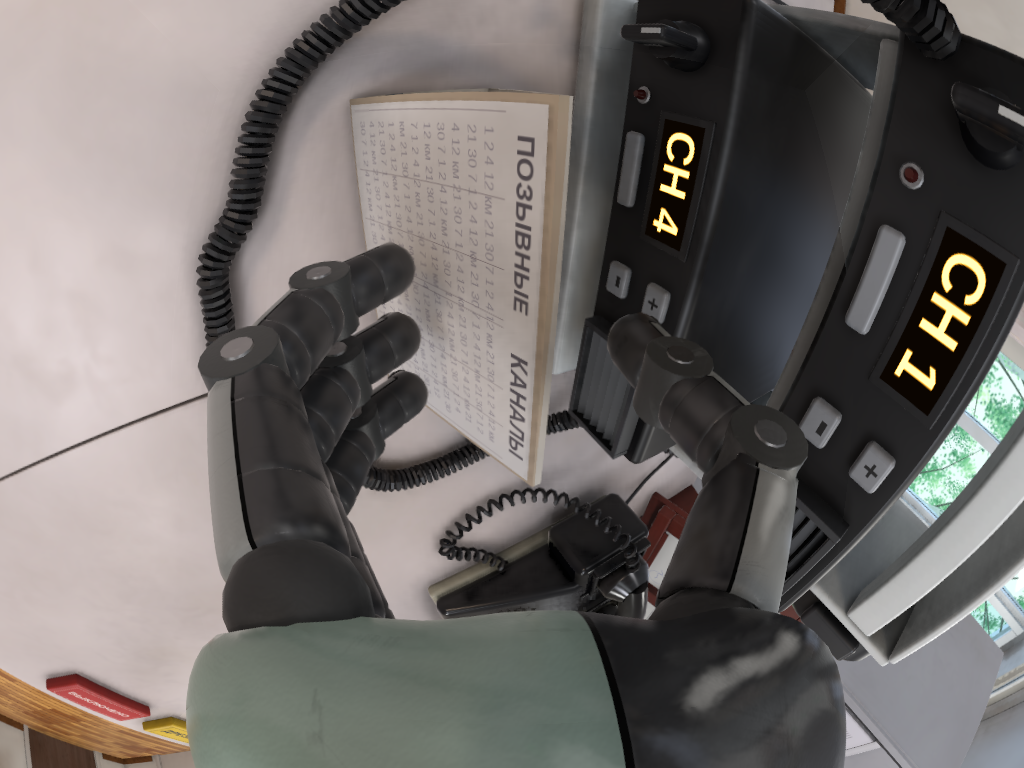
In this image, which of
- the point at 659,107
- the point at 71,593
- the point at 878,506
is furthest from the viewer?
the point at 71,593

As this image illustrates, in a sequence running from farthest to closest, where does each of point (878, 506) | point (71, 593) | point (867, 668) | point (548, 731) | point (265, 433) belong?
point (867, 668), point (71, 593), point (878, 506), point (265, 433), point (548, 731)

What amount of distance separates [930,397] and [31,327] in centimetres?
31.8

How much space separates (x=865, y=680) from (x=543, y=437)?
0.762 metres

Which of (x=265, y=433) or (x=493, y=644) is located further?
(x=265, y=433)

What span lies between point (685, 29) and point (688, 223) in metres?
0.067

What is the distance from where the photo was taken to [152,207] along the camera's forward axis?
0.385 feet

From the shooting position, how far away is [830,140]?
0.136 metres

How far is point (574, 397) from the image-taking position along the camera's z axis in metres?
0.215

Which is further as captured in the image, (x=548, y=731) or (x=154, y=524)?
(x=154, y=524)

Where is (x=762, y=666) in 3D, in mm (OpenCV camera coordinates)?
(26, 29, 33)

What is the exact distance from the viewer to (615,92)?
175 millimetres

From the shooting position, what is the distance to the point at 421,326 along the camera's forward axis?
17.4cm

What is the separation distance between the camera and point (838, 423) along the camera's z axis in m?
0.101

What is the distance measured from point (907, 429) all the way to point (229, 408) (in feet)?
0.504

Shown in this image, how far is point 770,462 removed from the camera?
0.264ft

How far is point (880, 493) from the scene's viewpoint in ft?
0.303

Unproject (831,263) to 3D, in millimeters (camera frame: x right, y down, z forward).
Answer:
(113, -43, 120)

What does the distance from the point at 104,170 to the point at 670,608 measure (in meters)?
0.217

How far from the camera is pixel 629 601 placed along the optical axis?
1.185 ft

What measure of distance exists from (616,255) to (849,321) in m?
0.101

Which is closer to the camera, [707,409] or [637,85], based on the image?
[707,409]

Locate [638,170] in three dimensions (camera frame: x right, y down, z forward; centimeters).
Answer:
(4.7, -8.0, 14.4)
